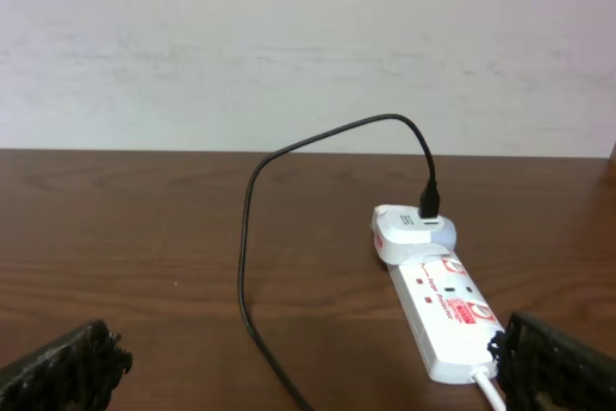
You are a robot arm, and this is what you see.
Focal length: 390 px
Are my fingertips within 40 centimetres of the white adapter near column 454, row 323?
Answer:
Yes.
